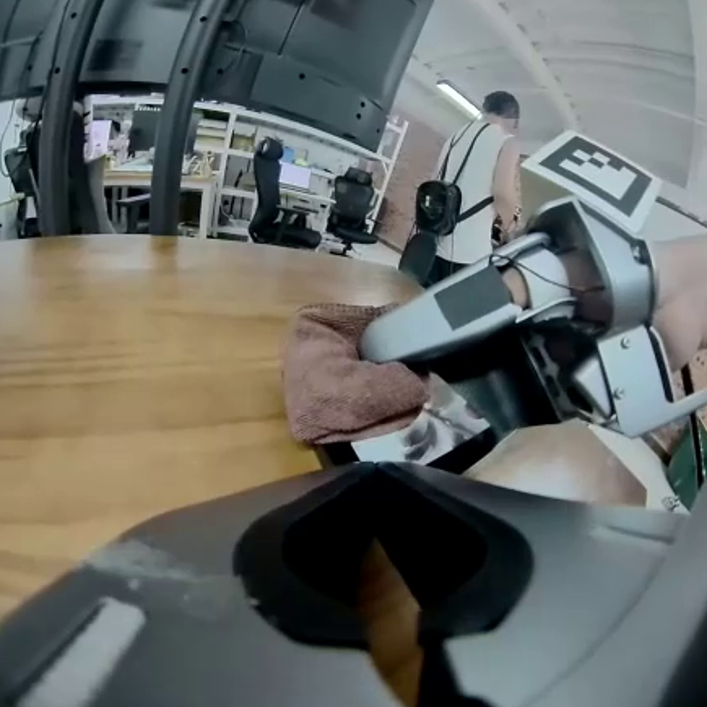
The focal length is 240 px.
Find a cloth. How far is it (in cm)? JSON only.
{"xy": [335, 373], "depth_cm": 12.2}
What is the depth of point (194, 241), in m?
0.335
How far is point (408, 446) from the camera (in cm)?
13.3
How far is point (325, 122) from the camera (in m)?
0.419
